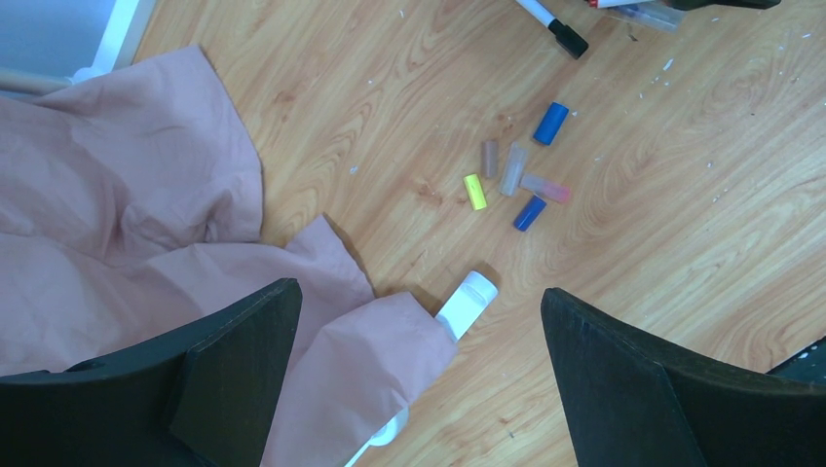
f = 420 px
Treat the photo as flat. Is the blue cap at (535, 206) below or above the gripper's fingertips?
Above.
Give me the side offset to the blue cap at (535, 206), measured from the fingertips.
Right: 0.092m.
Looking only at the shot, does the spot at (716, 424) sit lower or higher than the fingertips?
Lower.
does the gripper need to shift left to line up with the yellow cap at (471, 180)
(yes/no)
No.
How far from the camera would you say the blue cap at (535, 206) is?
0.344m.
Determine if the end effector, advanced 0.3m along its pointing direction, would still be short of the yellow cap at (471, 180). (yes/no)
No.
